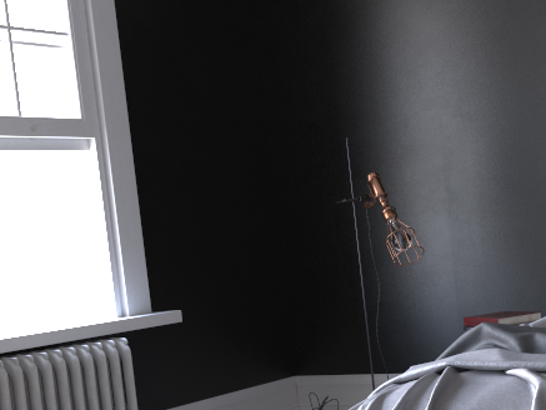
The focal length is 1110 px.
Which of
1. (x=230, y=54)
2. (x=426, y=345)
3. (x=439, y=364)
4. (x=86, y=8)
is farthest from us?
(x=230, y=54)

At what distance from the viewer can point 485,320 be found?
5.73 metres

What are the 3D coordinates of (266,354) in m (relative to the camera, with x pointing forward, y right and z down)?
(7.25, -0.04, 0.98)

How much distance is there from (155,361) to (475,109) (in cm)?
239

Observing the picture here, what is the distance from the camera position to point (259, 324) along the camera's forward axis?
7.23 metres

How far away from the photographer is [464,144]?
6584 mm

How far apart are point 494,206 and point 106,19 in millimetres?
2435

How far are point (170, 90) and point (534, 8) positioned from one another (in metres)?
2.20

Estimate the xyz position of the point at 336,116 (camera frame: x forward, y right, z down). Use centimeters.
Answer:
(716, 41, -56)

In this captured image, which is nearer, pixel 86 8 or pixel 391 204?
pixel 86 8

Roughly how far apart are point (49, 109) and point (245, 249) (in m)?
1.76

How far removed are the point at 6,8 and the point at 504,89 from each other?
2.75 metres

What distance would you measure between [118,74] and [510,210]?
2.36m

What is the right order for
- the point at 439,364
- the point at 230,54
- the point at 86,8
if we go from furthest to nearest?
the point at 230,54
the point at 86,8
the point at 439,364

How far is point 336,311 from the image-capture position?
7.21m

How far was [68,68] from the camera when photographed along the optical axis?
6124 millimetres

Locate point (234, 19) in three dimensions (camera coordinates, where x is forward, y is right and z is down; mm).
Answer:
(7384, -244, -1194)

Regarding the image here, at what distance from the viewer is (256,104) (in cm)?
747

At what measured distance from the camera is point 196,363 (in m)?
6.74

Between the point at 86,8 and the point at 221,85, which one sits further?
the point at 221,85

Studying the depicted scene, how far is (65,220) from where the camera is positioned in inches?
256

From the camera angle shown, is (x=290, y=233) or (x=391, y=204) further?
(x=290, y=233)

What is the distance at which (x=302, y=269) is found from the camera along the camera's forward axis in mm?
7376
